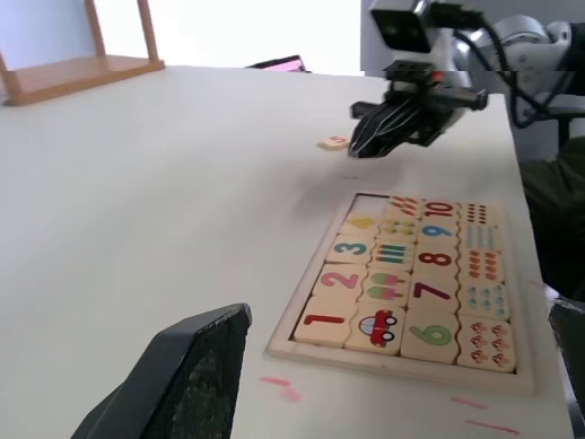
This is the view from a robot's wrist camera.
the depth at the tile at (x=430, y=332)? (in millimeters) 233
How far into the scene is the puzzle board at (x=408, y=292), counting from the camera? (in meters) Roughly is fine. 0.26
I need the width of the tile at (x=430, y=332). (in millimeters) 27
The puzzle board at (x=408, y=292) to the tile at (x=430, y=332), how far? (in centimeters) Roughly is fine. 4
